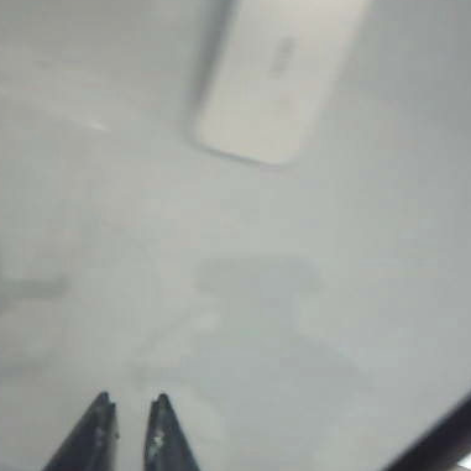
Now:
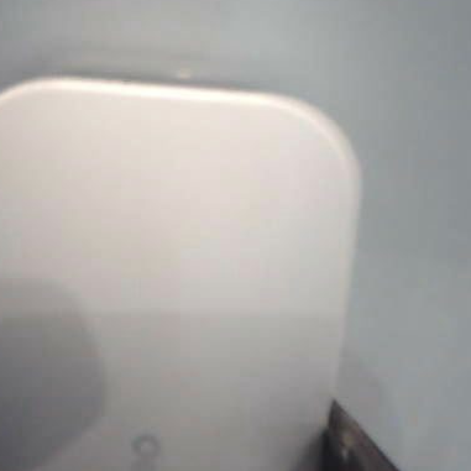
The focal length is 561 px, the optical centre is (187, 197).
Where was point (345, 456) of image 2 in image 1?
on the gripper
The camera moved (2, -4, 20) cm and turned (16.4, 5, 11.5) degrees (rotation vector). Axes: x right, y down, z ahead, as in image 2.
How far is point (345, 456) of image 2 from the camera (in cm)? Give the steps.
Same point in image 1: it moves with the camera, so can't triangulate
Depth by eye ≈ 8.9 cm
